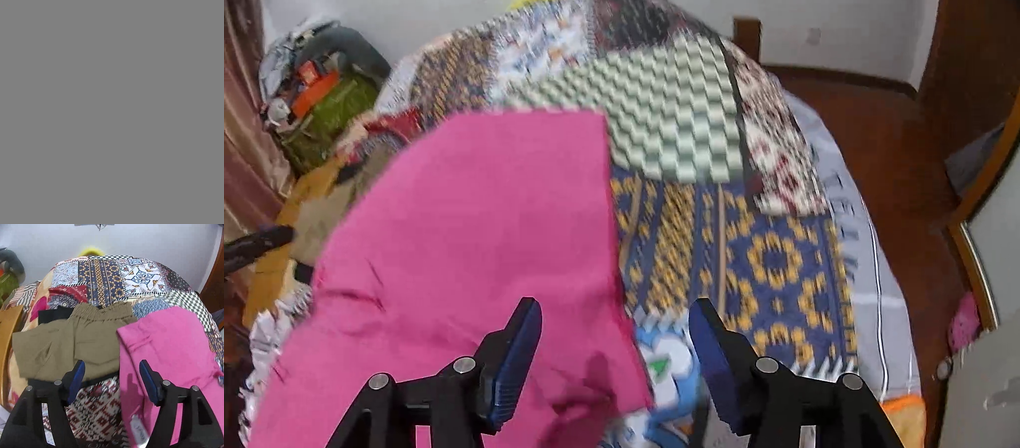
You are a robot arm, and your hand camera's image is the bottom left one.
| estimated depth of the patchwork bedspread at pixel 108,280 | 16 inches |
| estimated depth of the pink pants at pixel 172,353 | 7 inches |
| estimated depth of pixel 115,253 | 37 inches |
| estimated depth of pixel 196,334 | 8 inches |
| estimated depth of pixel 134,423 | 5 inches |
| estimated depth of pixel 139,351 | 7 inches |
| distance camera to pixel 133,311 | 12 inches |
